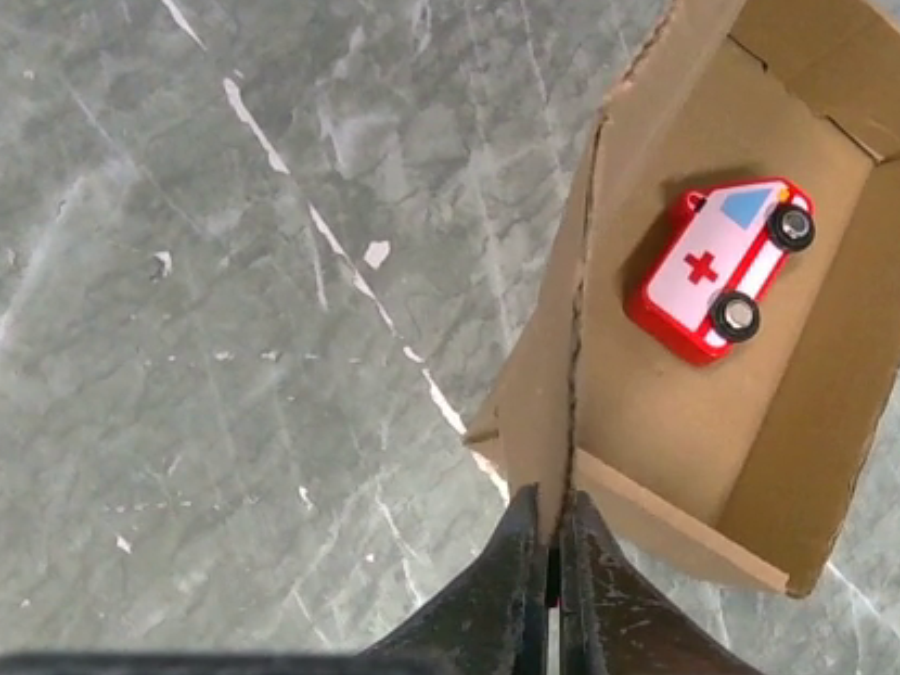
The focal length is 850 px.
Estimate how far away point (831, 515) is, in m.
0.250
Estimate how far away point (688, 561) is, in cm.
26.0
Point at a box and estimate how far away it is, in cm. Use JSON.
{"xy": [773, 72], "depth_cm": 31.0}
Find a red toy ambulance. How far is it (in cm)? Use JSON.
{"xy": [738, 228], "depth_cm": 27.7}
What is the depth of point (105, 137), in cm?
22.6
